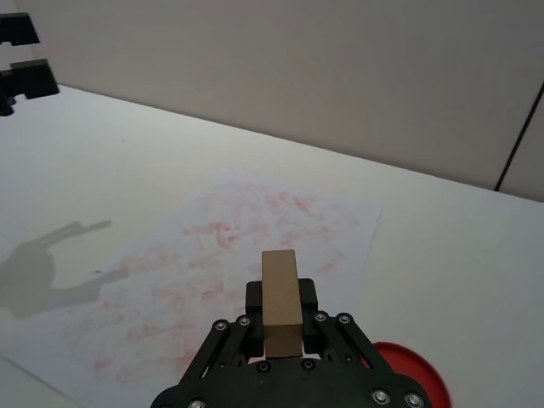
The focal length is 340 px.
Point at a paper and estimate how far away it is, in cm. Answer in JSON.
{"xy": [112, 352], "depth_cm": 23.2}
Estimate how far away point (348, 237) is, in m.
0.34
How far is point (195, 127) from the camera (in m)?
0.56
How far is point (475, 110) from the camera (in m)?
0.39
